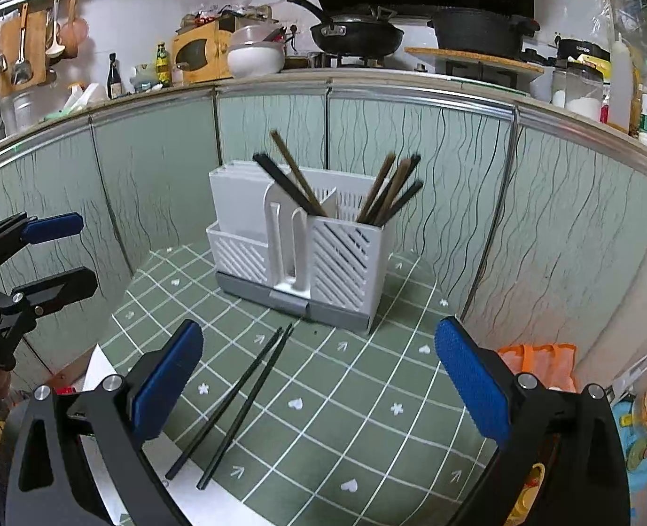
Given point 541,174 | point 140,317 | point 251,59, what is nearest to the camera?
point 140,317

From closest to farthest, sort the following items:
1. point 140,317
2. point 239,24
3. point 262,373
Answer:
point 262,373
point 140,317
point 239,24

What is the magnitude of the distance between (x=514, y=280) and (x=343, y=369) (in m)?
0.51

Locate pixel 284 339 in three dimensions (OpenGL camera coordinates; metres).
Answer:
(-0.050, -0.098, -0.358)

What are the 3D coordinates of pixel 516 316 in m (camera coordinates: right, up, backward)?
(0.497, -0.145, -0.617)

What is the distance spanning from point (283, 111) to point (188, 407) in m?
0.73

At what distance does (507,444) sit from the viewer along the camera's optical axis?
0.05m

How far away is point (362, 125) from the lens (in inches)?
24.65

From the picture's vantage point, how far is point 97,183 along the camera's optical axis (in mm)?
597

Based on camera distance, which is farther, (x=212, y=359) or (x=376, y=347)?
(x=376, y=347)

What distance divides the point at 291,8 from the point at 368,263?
57.51 inches

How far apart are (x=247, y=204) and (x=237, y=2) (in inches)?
63.80

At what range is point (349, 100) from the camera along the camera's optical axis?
0.61 meters

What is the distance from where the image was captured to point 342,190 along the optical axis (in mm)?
352

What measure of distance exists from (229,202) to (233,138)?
0.63 metres

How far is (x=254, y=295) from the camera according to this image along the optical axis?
40.0cm

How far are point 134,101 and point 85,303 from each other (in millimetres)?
620

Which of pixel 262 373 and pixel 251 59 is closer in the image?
pixel 262 373

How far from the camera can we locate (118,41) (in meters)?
0.75

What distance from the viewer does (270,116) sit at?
29.43 inches

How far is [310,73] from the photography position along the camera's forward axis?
2.035 feet

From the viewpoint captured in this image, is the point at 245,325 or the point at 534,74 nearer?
the point at 245,325

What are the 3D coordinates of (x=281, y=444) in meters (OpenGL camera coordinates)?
(-0.041, -0.184, -0.249)
